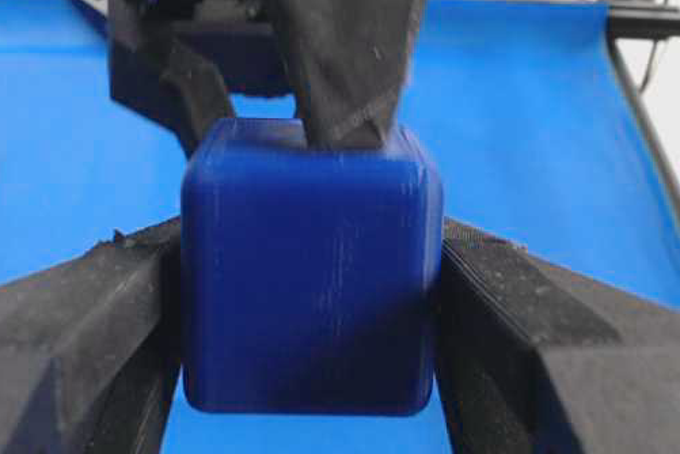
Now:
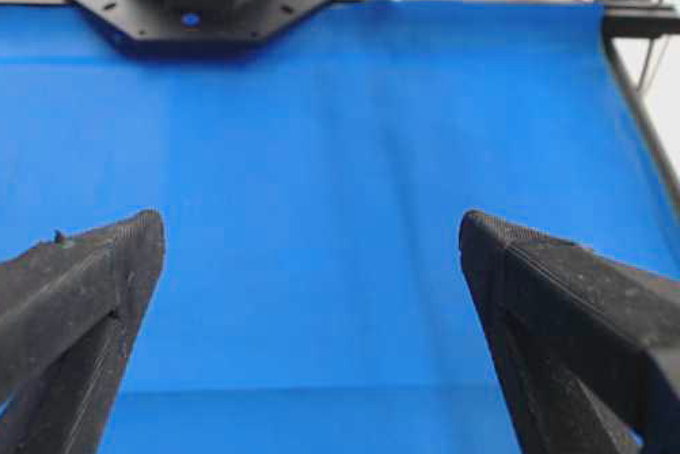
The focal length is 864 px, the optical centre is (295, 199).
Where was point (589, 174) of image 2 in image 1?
[590, 180]
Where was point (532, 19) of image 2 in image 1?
[535, 18]
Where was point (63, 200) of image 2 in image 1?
[49, 197]
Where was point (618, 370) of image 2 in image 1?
on the gripper
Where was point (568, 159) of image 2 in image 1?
[568, 164]
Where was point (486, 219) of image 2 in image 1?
moved
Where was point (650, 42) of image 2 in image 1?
[654, 43]
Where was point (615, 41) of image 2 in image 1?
[618, 41]
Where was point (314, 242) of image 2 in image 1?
hidden
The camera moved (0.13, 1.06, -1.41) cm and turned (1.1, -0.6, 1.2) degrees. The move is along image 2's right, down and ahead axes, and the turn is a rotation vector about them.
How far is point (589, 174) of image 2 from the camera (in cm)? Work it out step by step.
In image 1: (590, 180)
Lens distortion: small
With the camera's turn undone = (590, 180) rotated by (-1.1, 0.6, -1.2) degrees = (600, 190)
Parallax in y = 190 - 174 = 16 px
Pixels from centre = 190 - 199 = -9 px
Depth = (focal length × move down - pixels from centre × move ahead) / parallax = (864 × 1.06 - (-9) × (-1.41)) / 16 = (915.84 - 12.69) / 16 = 903.15 / 16 = 56.4 cm
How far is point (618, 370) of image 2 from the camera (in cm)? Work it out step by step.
In image 1: it moves with the camera, so can't triangulate
Estimated depth ≈ 9.6 cm
